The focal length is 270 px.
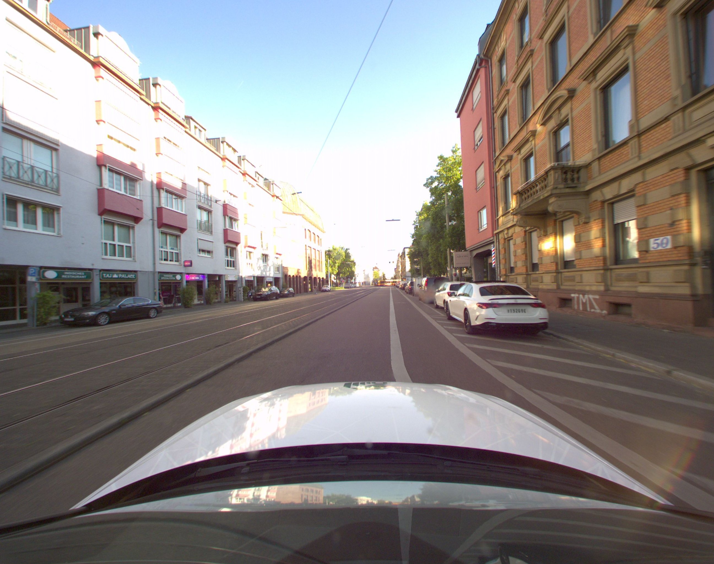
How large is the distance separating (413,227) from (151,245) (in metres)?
42.5

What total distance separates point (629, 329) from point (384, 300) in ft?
52.4

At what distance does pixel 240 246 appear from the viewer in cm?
3228

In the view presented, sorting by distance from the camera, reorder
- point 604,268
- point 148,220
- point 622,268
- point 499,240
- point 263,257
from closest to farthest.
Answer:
point 622,268
point 604,268
point 499,240
point 148,220
point 263,257

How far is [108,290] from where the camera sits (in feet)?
64.9

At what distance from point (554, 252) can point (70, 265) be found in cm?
2478

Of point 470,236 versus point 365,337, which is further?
point 470,236

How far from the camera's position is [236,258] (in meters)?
31.3

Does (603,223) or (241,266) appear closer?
(603,223)

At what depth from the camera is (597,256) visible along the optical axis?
8.87 m

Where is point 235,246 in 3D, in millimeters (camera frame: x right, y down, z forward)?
(-14799, -3958, 31343)

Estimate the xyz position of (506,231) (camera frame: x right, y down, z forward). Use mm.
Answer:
(8335, -2800, 15357)

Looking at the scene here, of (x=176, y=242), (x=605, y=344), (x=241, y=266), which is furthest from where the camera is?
(x=241, y=266)

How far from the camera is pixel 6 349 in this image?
28.3 feet

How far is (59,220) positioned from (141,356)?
1540 cm

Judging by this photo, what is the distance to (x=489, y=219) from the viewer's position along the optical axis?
689 inches

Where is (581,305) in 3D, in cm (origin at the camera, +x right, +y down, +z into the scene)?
(791, 89, 962)

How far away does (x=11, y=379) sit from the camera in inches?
185

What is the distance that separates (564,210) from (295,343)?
32.7 ft

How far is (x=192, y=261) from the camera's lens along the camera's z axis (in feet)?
79.9

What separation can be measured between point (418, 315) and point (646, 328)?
22.8 feet

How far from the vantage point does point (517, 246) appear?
14.4 metres

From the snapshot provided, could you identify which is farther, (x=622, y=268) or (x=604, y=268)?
(x=604, y=268)
